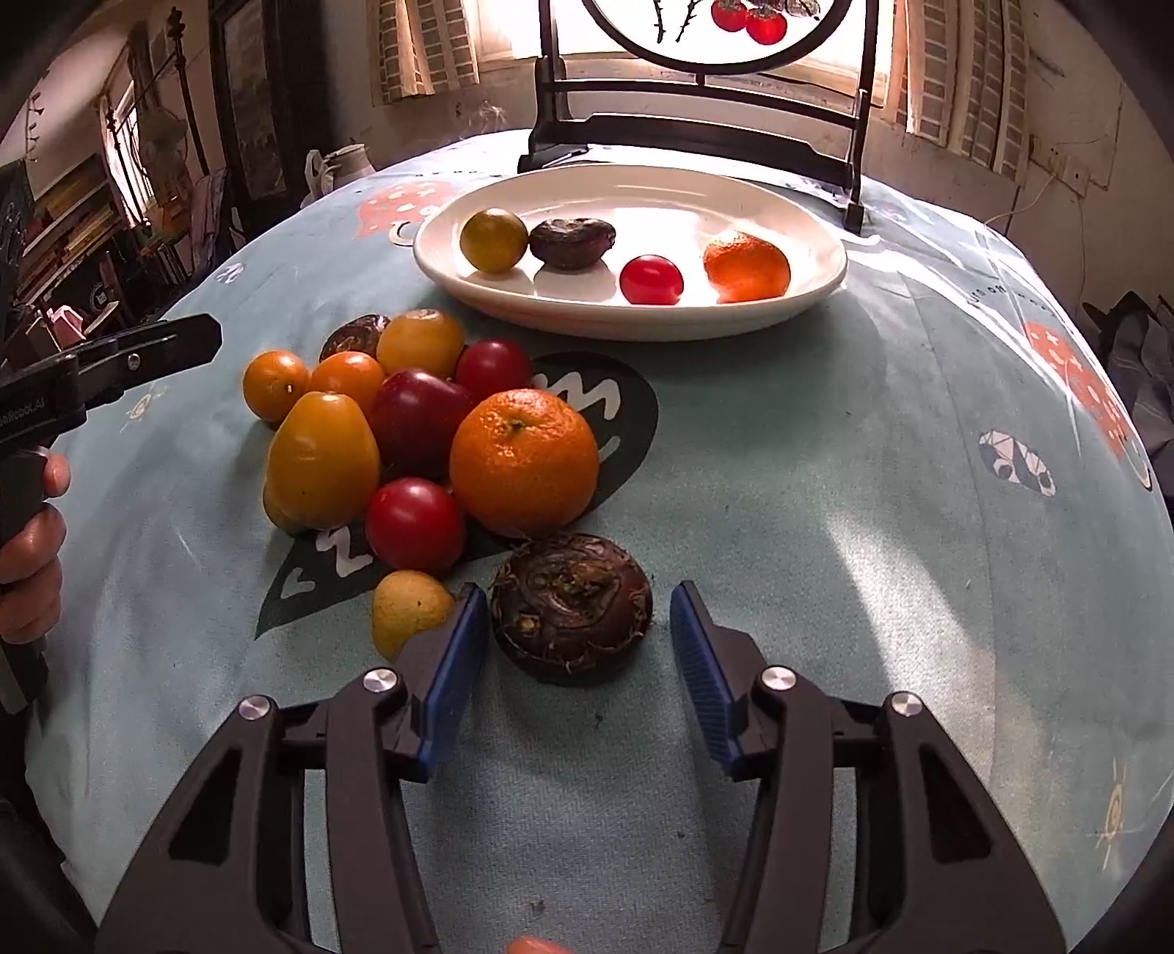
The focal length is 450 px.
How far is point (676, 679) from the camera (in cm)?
11.1
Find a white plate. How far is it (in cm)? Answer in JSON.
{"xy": [670, 213], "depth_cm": 29.0}
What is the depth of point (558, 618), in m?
0.106
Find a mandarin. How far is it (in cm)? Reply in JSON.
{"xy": [523, 459], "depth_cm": 11.9}
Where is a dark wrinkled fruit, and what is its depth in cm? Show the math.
Location: (572, 601)
Edge pixels: (491, 609), (651, 609)
Apparent size = 651 - 491 = 160 px
Actual size ≈ 4.1 cm
Depth = focal length × actual size / apparent size = 450 × 4.1 / 160 = 11.5 cm
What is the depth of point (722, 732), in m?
0.071
